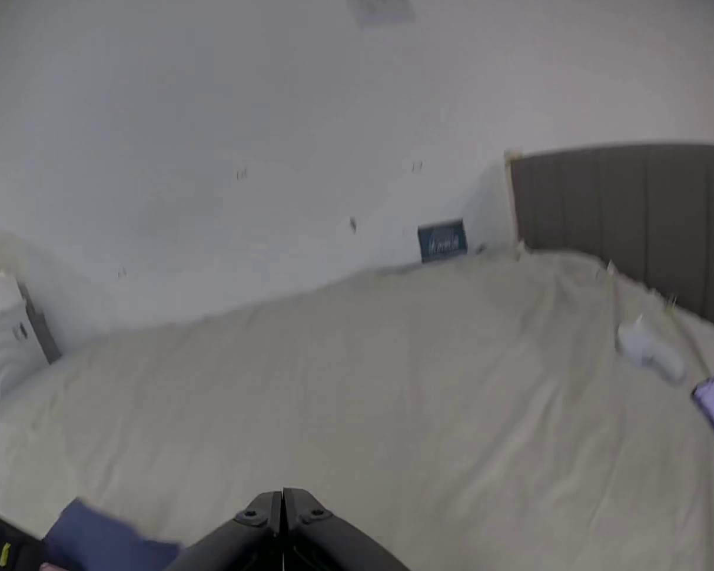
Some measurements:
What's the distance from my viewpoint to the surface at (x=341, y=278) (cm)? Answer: 123.6cm
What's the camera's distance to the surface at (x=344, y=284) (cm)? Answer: 109.8cm
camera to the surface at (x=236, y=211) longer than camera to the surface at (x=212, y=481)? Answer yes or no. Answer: yes
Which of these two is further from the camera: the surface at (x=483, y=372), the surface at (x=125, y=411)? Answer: the surface at (x=125, y=411)
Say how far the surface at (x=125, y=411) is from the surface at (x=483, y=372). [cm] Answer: 65.2cm
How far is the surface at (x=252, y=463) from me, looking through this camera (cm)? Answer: 35.2cm
